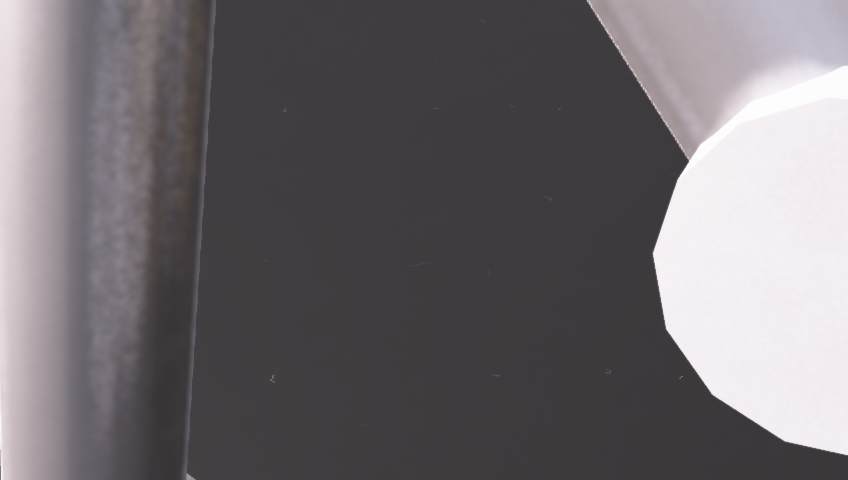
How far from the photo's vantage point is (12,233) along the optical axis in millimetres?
276

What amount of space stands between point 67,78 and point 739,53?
5.01 inches

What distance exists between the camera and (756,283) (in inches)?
7.77

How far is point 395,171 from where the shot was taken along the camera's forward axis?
886 mm

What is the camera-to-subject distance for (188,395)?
0.318 meters

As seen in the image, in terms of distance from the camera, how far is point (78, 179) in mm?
263

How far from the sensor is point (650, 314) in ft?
2.352

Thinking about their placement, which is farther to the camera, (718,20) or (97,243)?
(97,243)

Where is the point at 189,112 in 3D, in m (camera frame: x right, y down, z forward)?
(-0.047, -0.026, 0.269)

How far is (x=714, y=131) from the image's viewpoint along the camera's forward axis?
7.95 inches

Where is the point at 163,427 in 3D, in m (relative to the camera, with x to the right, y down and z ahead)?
(-0.060, 0.043, 0.307)

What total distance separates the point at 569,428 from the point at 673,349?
3.60 inches

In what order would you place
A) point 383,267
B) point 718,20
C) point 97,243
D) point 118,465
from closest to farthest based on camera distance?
point 718,20 → point 97,243 → point 118,465 → point 383,267

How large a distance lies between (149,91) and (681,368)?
459 millimetres

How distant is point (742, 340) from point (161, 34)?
0.123 m

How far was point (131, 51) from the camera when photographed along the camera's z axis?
9.91 inches

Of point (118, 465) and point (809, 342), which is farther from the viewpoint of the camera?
point (118, 465)

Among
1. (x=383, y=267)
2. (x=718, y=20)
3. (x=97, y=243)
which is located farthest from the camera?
(x=383, y=267)

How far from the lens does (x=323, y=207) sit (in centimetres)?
83.8

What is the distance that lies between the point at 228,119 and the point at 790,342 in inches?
31.57

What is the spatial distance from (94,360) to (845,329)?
0.161m

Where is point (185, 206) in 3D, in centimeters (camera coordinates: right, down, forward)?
(-5.0, -0.7, 28.1)

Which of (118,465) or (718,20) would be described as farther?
(118,465)
